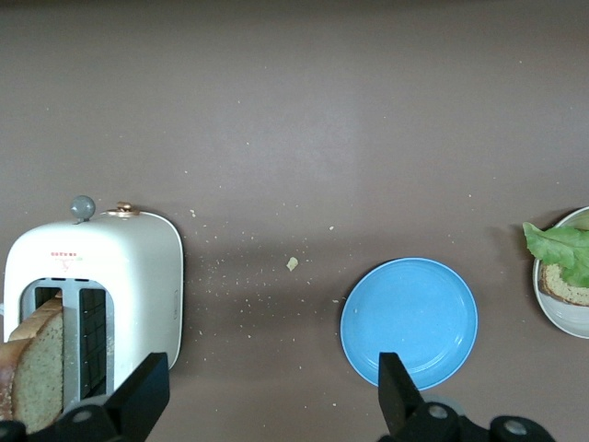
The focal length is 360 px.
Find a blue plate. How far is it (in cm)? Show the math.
Pixel: (411, 308)
Edge pixels: (342, 315), (476, 329)
Size in pixels = √((476 − 342)² + (329 − 315)²) = 135 px
True size ≈ 19.7 cm
Distance = focal length × true size / size in pixels = 360 × 19.7 / 135 = 52.5 cm
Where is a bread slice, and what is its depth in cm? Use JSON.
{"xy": [31, 356], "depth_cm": 30.1}
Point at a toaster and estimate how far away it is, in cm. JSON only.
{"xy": [113, 264], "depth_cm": 33.9}
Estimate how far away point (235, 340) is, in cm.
51.9
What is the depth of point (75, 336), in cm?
34.7
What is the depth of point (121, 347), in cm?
34.5
